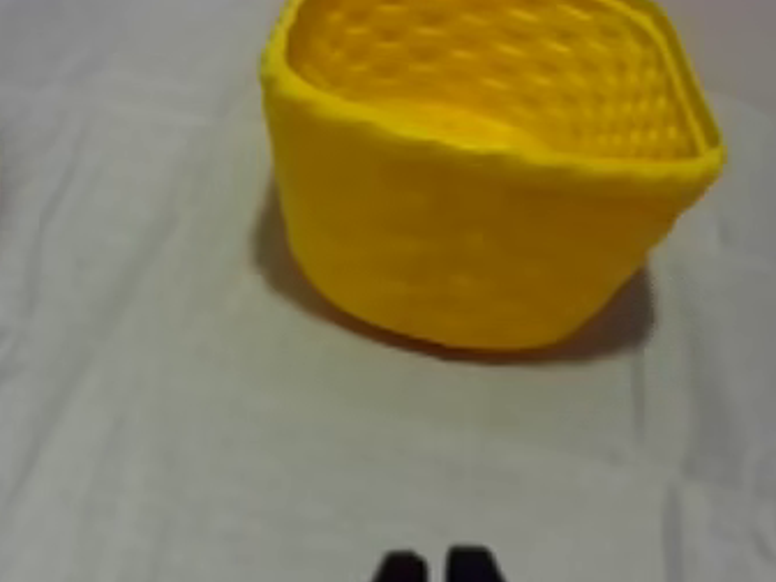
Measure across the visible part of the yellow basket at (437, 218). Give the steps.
Real size ≈ 16.6 cm
Edge pixels: (275, 165), (719, 165)
Size in pixels = 719 − 275 = 444 px
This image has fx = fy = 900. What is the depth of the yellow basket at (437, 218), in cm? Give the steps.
Distance from the camera = focal length × real size ÷ size in pixels = 900 × 16.6 ÷ 444 = 33.6 cm
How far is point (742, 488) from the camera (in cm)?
36.3
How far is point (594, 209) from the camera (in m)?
0.310
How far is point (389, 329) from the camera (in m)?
0.375
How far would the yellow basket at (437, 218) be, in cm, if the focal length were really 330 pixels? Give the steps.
Distance from the camera = focal length × real size ÷ size in pixels = 330 × 16.6 ÷ 444 = 12.3 cm
